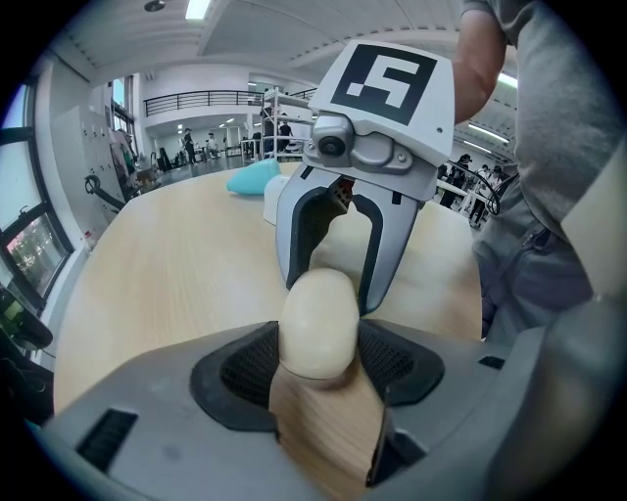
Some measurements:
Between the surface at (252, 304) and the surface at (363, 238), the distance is 0.191 m.
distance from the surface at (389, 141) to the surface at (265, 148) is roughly 4.062 m
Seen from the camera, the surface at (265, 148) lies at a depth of 3.092 m.
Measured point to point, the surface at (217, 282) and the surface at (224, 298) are 0.027 m apart.
